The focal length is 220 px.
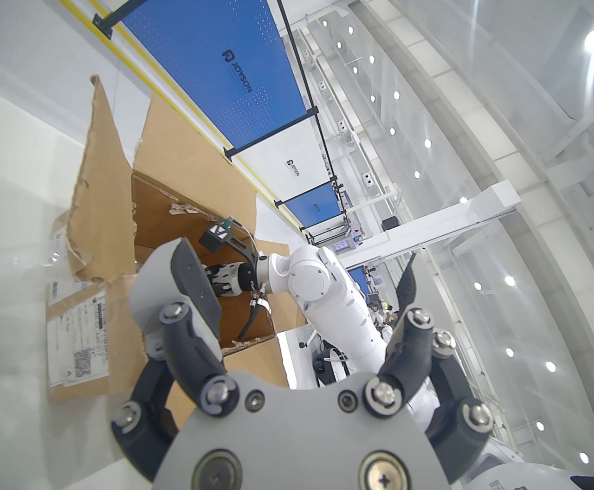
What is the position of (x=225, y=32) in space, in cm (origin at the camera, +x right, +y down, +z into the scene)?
(-56.4, -155.3, 152.2)

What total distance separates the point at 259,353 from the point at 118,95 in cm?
178.9

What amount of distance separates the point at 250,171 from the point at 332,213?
2.011 metres

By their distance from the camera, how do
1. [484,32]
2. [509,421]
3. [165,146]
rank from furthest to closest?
[509,421]
[484,32]
[165,146]

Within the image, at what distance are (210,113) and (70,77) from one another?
1168mm

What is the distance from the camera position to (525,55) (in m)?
3.287

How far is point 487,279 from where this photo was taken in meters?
5.361

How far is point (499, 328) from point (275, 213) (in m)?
6.136

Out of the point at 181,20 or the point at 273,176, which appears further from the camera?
the point at 273,176

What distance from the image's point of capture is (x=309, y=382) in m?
2.482

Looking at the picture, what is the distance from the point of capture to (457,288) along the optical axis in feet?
19.727

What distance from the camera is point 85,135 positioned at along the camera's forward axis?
1.006m

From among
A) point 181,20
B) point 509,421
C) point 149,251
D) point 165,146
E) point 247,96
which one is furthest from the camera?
point 509,421

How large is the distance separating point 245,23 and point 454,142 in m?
5.499

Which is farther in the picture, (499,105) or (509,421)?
(509,421)

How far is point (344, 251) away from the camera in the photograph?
18.314ft

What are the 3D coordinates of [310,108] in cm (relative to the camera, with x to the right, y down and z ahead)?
(8.5, -143.2, 228.6)

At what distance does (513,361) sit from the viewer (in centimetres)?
498.9

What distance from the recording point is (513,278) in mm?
4663

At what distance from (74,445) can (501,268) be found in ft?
22.216

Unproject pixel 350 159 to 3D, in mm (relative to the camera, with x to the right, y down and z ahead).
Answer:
(1441, -2574, 6665)

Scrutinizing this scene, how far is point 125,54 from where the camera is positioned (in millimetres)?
1394

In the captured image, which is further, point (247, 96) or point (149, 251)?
point (247, 96)
